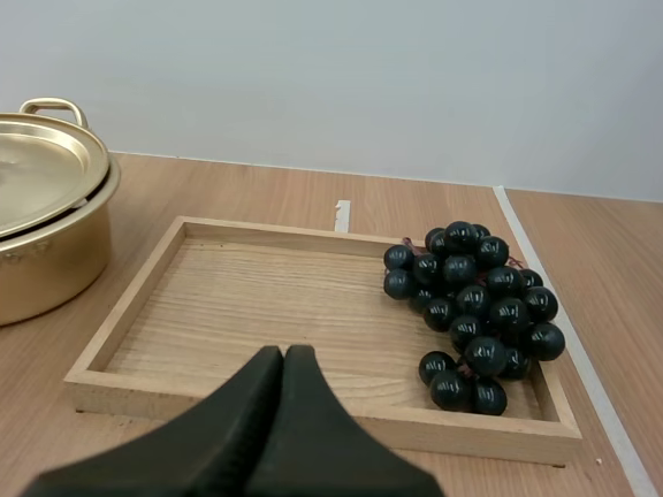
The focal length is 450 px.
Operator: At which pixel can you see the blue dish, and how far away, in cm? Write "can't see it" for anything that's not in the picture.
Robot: can't see it
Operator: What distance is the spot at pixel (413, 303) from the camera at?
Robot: about 29.7cm
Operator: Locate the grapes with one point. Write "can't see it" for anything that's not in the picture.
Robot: (472, 308)
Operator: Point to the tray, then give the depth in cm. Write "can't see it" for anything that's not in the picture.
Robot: (363, 361), 26.9cm
